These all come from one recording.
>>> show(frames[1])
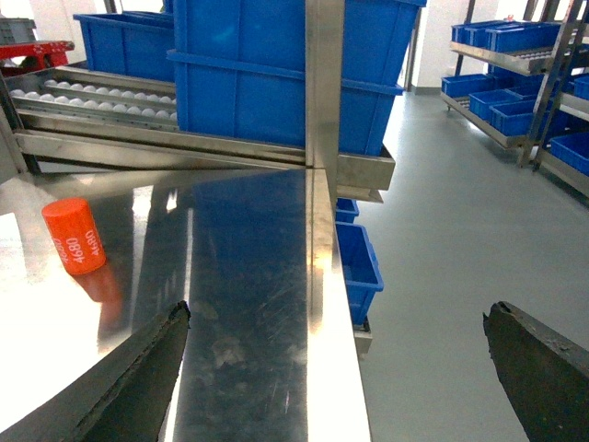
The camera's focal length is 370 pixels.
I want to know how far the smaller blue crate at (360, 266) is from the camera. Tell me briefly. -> Maybe 122.9 cm.
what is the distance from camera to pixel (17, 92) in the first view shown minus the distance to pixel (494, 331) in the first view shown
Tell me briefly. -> Around 83.3 cm deeper.
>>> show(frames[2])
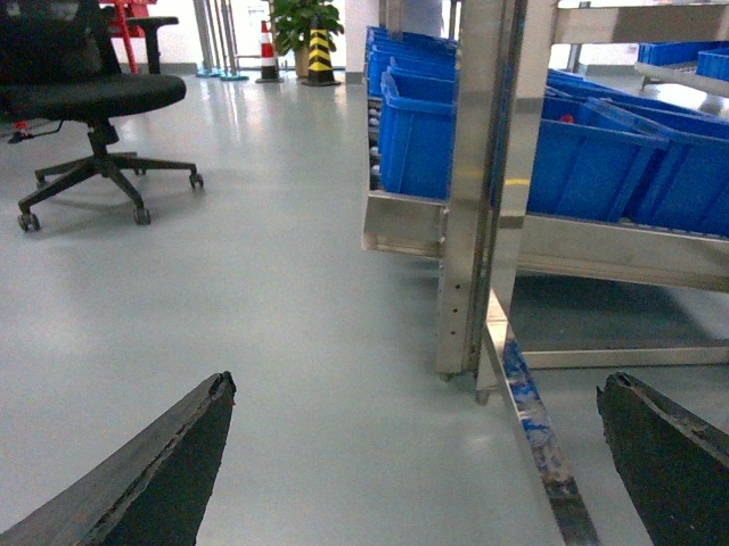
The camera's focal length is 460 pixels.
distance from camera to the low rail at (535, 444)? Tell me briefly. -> 52.8 cm or so.
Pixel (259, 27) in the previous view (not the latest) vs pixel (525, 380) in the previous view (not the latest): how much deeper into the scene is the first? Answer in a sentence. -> Depth difference is 61.2 cm.
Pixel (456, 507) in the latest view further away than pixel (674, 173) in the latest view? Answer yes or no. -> no
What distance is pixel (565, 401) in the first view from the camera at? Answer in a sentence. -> I'd say 7.2 cm.
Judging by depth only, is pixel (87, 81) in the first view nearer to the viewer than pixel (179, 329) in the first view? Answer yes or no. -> no
